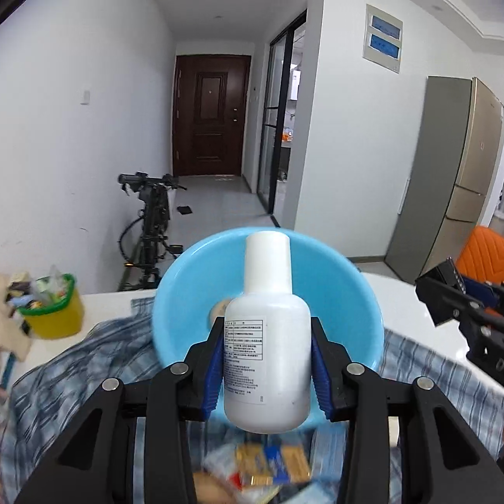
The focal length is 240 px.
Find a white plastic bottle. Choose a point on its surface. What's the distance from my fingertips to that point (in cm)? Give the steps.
Where the fingertips would meet: pixel (266, 323), depth ≈ 13.1 cm
White plastic bottle: pixel (266, 322), depth ≈ 9.4 cm
Ahead = object depth - fingertip depth = 9.4 - 13.1 = -3.7 cm
Right of the fingertips ≈ 0.0 cm
Down from the fingertips ≈ -1.0 cm
Distance = √(ahead² + right² + down²) = √((-3.7)² + 0.0² + (-1.0)²) = 3.8 cm
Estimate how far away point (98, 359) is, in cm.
29.8
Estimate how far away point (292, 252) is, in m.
0.425
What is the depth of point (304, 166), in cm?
150.9
